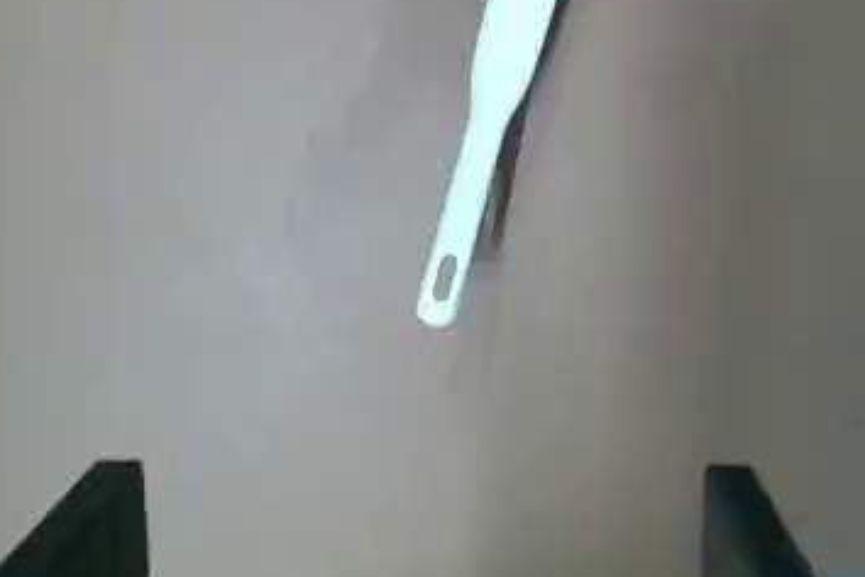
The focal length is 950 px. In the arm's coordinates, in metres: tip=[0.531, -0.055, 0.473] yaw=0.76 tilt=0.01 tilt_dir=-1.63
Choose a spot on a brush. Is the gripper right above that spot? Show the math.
Brush: pixel (497, 91)
Spot straight below the gripper: (485, 162)
Offset right in the image ≈ 0.007 m
Offset up in the image ≈ 0.042 m
Image right, in the arm's axes = (cos(yaw), sin(yaw)) = (cos(0.76), sin(0.76)) = (0.725, 0.689)
Image up, in the arm's axes = (-sin(yaw), cos(yaw)) = (-0.689, 0.725)
Move = offset right × image right + offset up × image up = 0.007 × (0.725, 0.689) + 0.042 × (-0.689, 0.725) = (-0.024, 0.035) m
Goal = tip + move = (0.531, -0.055) + (-0.024, 0.035) = (0.507, -0.020) m
Distance to move = √((-0.024)² + 0.035²) = 0.042 m
Lined up (within 0.02 m)? 0.042 ≥ 0.02, so no
